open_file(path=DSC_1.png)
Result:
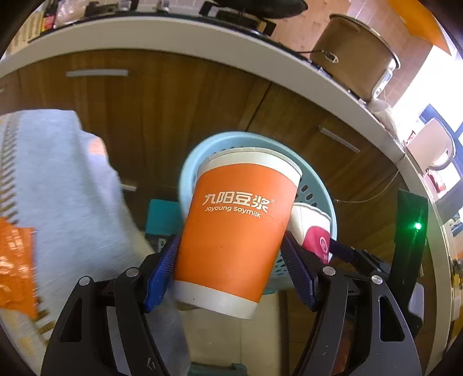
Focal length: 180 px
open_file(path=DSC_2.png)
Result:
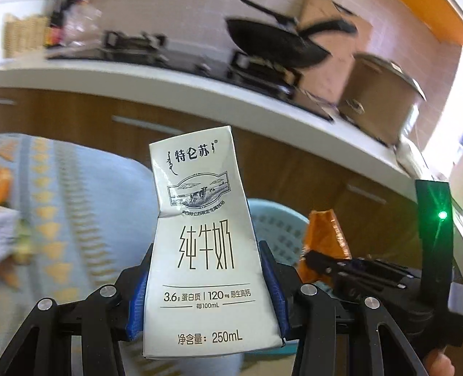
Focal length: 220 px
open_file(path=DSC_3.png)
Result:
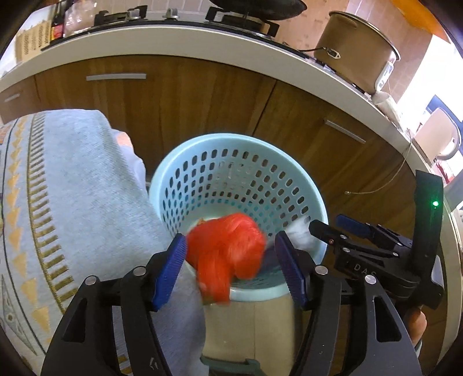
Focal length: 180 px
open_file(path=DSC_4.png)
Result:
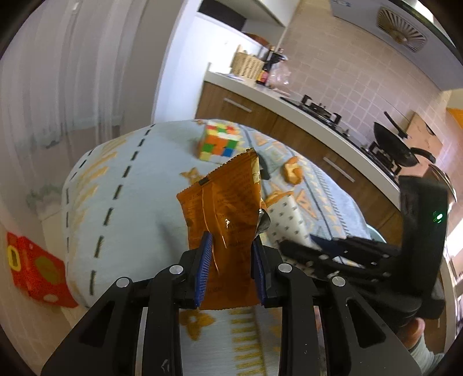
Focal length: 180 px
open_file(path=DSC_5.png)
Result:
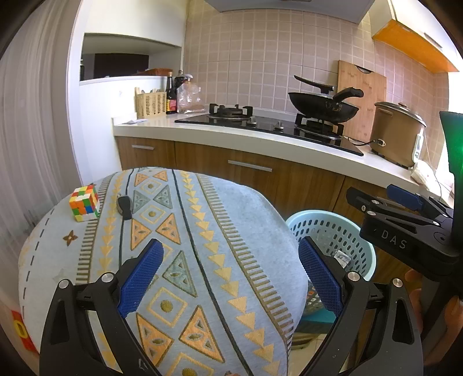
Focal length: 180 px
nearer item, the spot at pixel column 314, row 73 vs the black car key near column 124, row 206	black car key near column 124, row 206
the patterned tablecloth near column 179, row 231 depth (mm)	309
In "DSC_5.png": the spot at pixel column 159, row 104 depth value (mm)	849
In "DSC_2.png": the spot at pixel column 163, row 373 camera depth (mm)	127
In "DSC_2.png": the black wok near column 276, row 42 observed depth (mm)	426
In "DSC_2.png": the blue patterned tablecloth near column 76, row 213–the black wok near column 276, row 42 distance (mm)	512
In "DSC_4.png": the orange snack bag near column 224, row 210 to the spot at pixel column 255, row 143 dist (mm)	347
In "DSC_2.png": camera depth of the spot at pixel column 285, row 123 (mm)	366
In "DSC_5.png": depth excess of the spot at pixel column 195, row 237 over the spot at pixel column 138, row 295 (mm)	230
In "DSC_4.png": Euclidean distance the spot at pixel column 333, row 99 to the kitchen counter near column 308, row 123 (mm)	612
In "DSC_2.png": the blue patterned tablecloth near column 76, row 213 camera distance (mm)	205
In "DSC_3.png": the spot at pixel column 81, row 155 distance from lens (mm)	138
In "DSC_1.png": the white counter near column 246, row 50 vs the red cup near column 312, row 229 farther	white counter
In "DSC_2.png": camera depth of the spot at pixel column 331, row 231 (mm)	221
